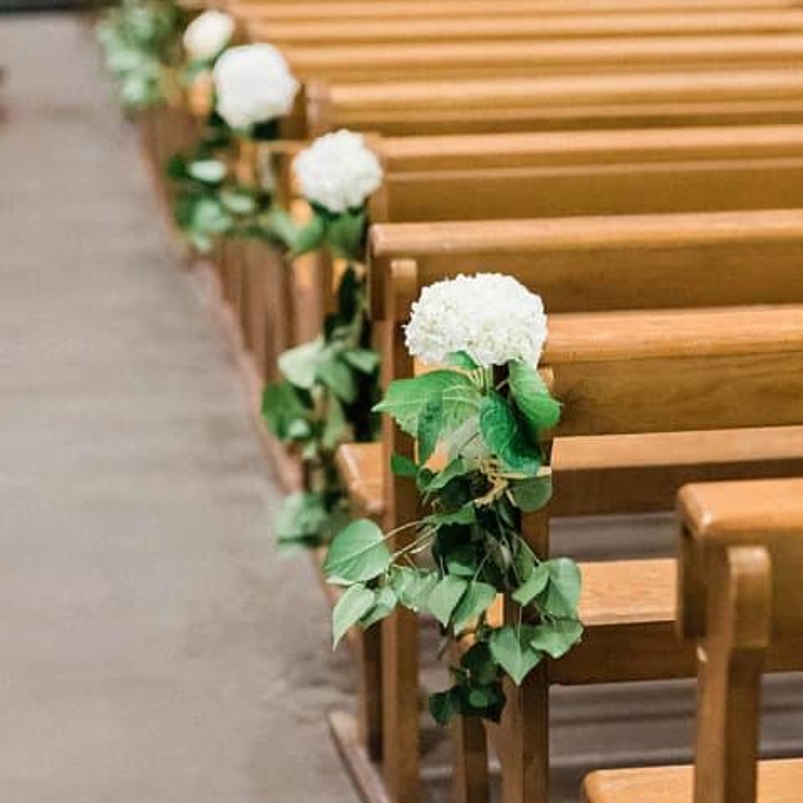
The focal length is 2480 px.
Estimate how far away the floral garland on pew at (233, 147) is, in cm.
432.0
